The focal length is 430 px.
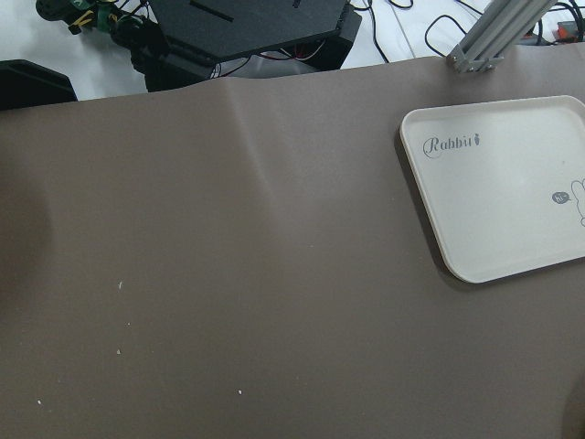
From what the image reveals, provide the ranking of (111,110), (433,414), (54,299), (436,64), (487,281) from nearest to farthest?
1. (54,299)
2. (433,414)
3. (111,110)
4. (487,281)
5. (436,64)

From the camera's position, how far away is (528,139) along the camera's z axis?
570mm

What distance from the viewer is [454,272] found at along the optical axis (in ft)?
1.548

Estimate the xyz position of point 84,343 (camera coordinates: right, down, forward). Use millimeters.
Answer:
(-184, 107, 376)

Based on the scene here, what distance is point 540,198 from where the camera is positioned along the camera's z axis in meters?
0.542

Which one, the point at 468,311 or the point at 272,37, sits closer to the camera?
the point at 468,311

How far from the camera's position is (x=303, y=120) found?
50.3 centimetres

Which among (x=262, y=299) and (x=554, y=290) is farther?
(x=554, y=290)

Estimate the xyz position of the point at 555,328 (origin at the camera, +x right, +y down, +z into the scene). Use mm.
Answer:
(301, 122, 486)

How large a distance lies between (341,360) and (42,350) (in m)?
0.271

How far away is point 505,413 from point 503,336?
7.9 cm

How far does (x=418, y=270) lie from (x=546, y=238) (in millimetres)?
183

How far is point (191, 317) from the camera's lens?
15.84 inches

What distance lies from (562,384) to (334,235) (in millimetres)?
301

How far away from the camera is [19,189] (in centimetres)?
40.6

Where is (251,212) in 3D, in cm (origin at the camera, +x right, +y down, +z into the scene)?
(-4.3, -1.0, 45.0)

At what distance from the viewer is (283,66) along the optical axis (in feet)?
2.119

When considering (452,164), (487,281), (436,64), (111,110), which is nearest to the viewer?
(111,110)

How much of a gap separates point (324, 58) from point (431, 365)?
439 mm

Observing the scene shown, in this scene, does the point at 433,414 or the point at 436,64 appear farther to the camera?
the point at 436,64

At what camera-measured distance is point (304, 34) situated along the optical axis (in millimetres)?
523

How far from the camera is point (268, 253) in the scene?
1.442ft

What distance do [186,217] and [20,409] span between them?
0.215m
